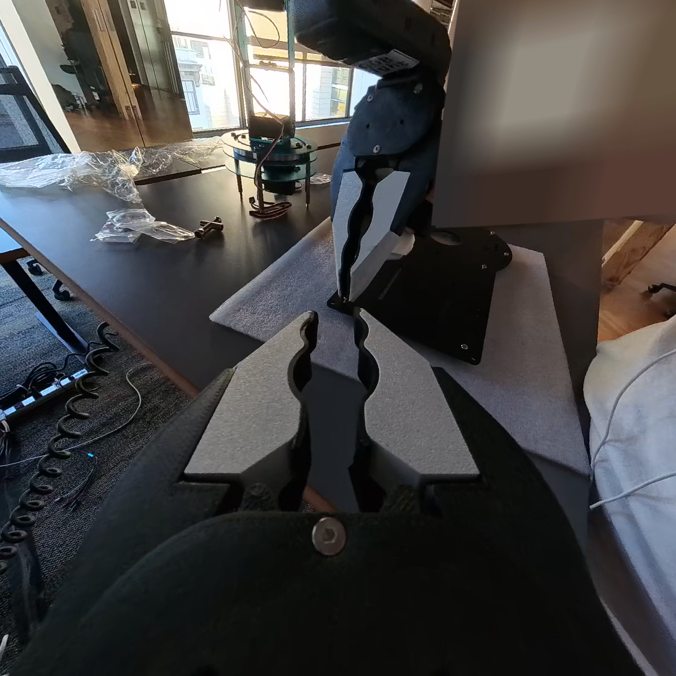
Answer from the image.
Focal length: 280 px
Operator: delta depth the black metal plate at (431, 303) vs the white foam sheet at (512, 395)? Measure in millimeters. Leave out the unit.
Robot: 57
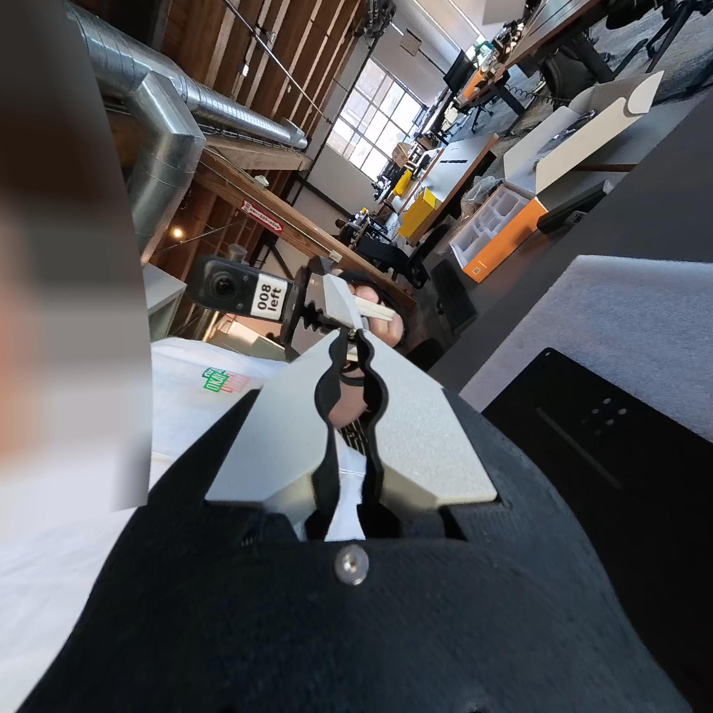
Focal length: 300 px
Operator: delta depth the orange box at (501, 235) vs the surface at (472, 465)? Measure in millimeters. Leave out the unit.
Robot: 911
